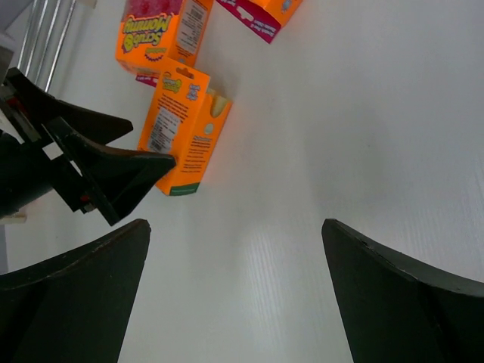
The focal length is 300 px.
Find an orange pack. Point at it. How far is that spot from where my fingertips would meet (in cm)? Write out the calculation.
Where the fingertips would meet: pixel (234, 224), depth ~ 14.9 cm
Orange pack: pixel (187, 113), depth ~ 29.7 cm
Forward = object depth - fingertip depth = 29.7 - 14.9 = 14.8 cm
Right of the fingertips ~ -5.1 cm
Down from the fingertips ~ -9.0 cm
Straight-line distance = sqrt(forward**2 + right**2 + down**2) = sqrt(14.8**2 + (-5.1)**2 + (-9.0)**2) = 18.1 cm
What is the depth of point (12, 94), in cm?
22.8
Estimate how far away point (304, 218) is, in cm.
28.1
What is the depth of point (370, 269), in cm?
9.4
